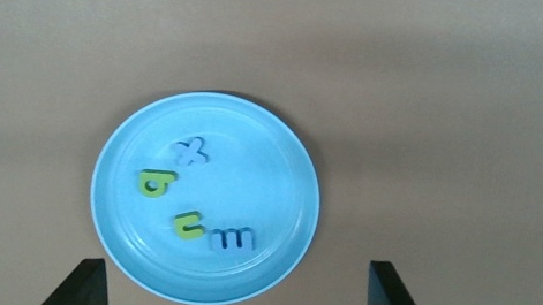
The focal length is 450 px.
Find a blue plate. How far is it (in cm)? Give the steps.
Position in the image: (204, 196)
Edges: (91, 198), (318, 198)
Apparent size = 318 - 91 = 227 px
Actual size ≈ 19.8 cm
Distance = focal length * actual size / apparent size = 450 * 19.8 / 227 = 39.3 cm
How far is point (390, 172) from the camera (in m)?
0.42
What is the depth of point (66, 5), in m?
0.38
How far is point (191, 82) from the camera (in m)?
0.39
